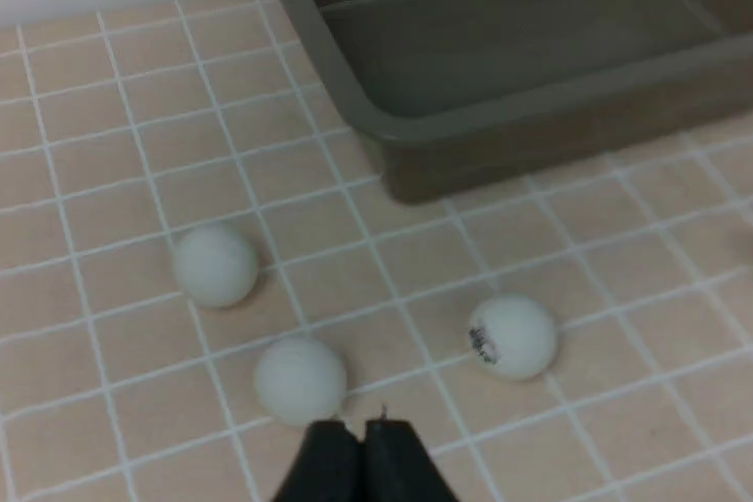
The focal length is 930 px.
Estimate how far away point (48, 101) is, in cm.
52.7
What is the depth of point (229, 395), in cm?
41.9
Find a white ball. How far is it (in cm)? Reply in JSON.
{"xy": [512, 327], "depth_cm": 39.8}
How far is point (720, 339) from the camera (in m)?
0.439
